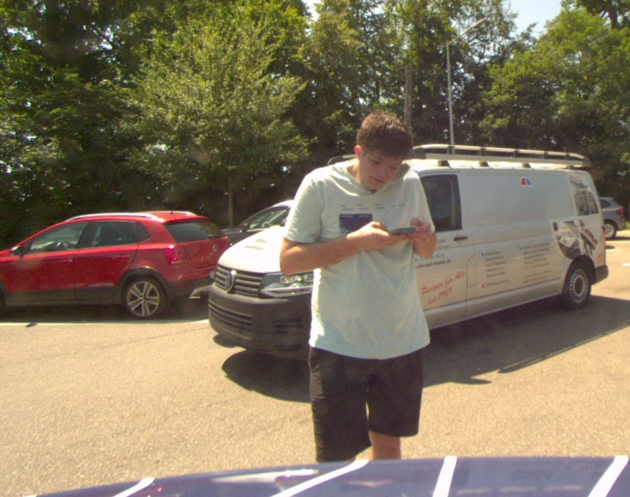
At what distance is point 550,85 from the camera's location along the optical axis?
87.1 feet

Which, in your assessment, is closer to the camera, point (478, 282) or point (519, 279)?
point (478, 282)

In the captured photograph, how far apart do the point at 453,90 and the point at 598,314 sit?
80.8 ft

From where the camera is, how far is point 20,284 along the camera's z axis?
8428 millimetres

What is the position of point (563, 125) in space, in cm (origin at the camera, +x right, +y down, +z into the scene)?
(1317, -647, 2400)

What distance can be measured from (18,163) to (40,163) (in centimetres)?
72

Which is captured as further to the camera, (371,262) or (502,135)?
(502,135)

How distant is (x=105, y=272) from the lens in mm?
7931

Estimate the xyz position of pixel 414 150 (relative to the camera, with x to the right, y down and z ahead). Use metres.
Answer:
(5.24, -4.95, 24.98)

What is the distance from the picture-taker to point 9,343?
7.86 m

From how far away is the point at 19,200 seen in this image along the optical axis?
72.3 ft

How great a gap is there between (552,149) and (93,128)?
22.1 metres

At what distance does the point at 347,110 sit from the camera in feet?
81.6

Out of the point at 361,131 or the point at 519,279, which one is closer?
the point at 519,279

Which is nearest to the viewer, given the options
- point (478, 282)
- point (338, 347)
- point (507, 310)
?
point (338, 347)

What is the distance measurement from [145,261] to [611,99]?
27.8m

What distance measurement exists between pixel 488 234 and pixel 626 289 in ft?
14.4

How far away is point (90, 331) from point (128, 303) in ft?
2.59

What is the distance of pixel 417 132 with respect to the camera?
2661cm

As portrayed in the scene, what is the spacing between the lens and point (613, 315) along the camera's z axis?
6220 millimetres

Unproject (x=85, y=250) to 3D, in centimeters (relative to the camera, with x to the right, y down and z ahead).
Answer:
(-301, -1, 834)

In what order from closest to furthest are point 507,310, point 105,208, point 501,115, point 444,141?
point 507,310, point 105,208, point 501,115, point 444,141

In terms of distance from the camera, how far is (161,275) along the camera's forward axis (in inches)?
304
